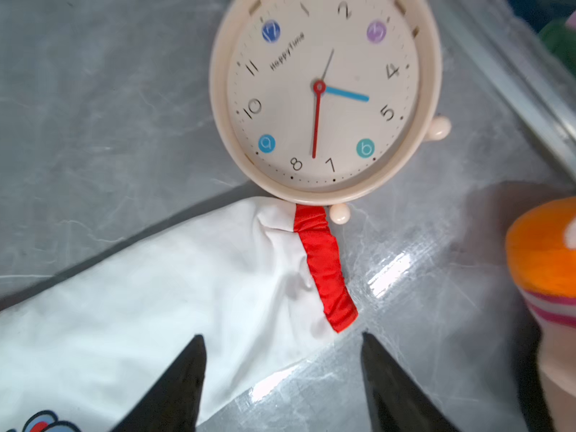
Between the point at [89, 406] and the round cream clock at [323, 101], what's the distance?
29.3 cm.

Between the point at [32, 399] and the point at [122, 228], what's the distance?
17.4 cm.

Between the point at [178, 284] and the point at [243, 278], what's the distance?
5.7 cm.

